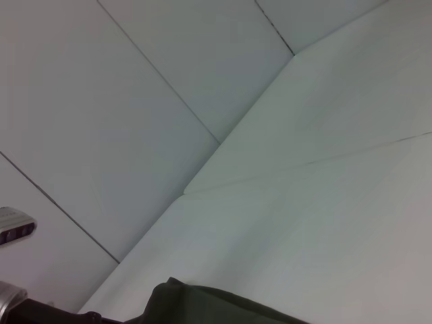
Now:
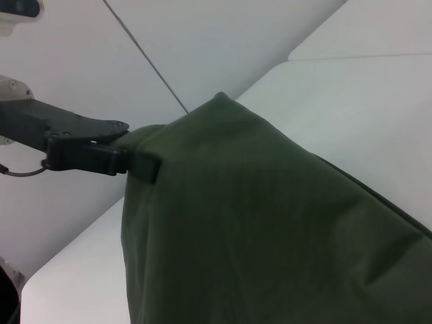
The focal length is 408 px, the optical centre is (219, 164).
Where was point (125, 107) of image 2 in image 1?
[49, 258]
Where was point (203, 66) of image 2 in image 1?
[115, 210]
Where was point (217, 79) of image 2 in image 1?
[129, 218]
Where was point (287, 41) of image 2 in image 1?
[182, 179]
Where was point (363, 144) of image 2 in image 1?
[232, 243]
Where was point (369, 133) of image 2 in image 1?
[235, 235]
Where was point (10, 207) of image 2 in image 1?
out of view
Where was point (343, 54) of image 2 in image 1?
[220, 182]
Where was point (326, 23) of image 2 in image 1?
[209, 161]
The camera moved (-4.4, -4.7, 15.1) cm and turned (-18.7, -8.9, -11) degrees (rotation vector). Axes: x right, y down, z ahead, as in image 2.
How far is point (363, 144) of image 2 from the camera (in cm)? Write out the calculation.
Same point in image 1: (232, 243)
Lens distortion: small
Corrected for the turn = (232, 243) rotated by (18.7, 8.9, 11) degrees = (293, 117)
Disparity in x = 293 − 363 = -70 px
Pixels from centre = 293 − 219 = 74 px
Depth = (focal length × move right − pixels from centre × move ahead) ÷ disparity = (408 × (-4.4) − 74 × 15.1) ÷ (-70) = (-1795.2 − 1117.4) ÷ (-70) = -2912.6 ÷ (-70) = 41.6 cm
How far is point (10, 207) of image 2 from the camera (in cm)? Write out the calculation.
Same point in image 1: out of view, so can't triangulate
Depth by eye ≈ 66.6 cm
